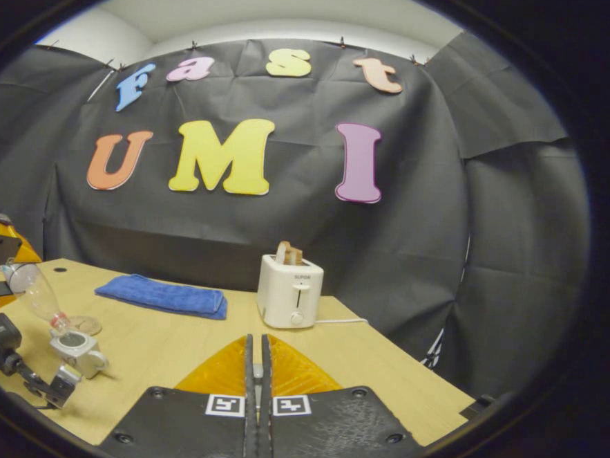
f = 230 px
Q: distance from pixel x=398, y=194 to the table at pixel x=367, y=371? Use mm. Answer in a sentence. It may not be in the frame, in which case answer "N/A".
A: Measured in 3D, the distance from pixel x=398, y=194 to the table at pixel x=367, y=371 is 607 mm.
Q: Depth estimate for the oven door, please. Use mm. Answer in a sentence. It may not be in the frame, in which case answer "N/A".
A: N/A
Q: Give a pixel on a blue cloth, and its distance along the optical axis in mm. It may not be in the frame, in which case answer "N/A".
A: x=161, y=296, 460 mm
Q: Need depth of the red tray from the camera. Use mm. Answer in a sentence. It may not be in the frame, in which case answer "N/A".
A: N/A
Q: Distance, pixel x=299, y=81 to pixel x=314, y=110? Use mm. Answer in a sentence.
A: distance from pixel x=299, y=81 to pixel x=314, y=110 is roughly 201 mm
